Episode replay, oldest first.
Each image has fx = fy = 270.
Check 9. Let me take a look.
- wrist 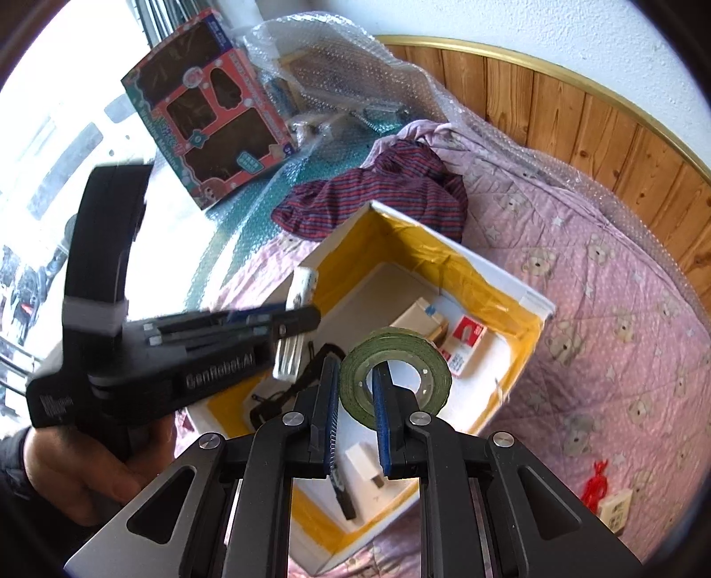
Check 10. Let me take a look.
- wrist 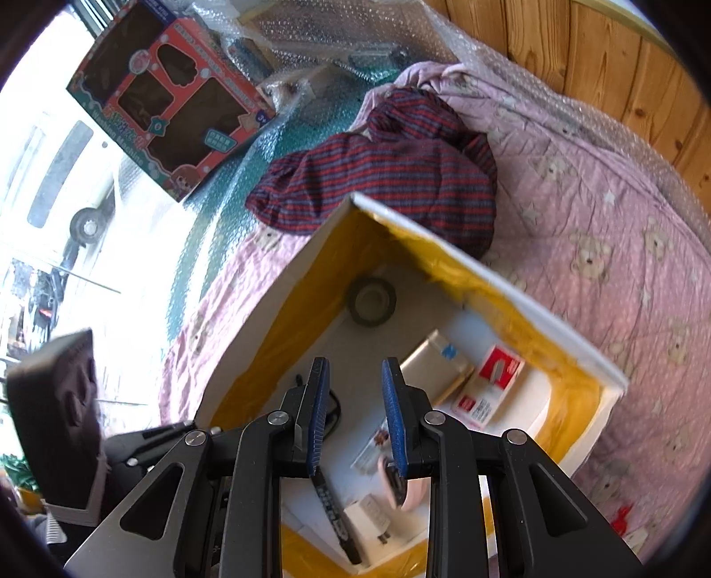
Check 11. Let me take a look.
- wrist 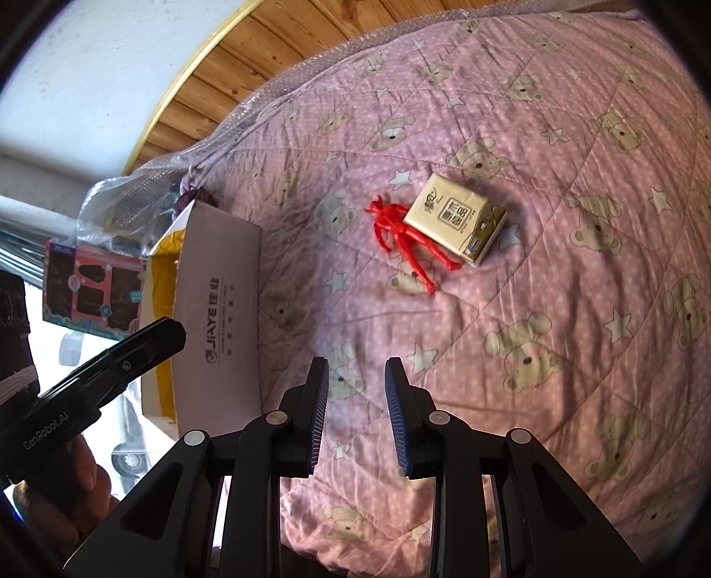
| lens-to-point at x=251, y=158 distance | 18.9 inches. |
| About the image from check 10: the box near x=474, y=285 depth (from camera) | 6.3 inches. |
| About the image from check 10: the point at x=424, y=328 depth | 9.9 inches. |
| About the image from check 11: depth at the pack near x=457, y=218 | 8.0 inches. |
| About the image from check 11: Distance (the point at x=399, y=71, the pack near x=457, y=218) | 11.4 inches. |
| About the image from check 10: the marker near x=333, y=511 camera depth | 8.6 inches. |
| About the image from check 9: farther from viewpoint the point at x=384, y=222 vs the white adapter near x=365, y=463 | The point at x=384, y=222. |
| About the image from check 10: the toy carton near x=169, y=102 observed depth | 13.6 inches. |
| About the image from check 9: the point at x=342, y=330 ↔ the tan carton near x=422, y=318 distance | 4.5 inches. |
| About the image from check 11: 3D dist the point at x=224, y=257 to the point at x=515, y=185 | 13.5 inches. |
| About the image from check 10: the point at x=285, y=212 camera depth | 13.3 inches. |
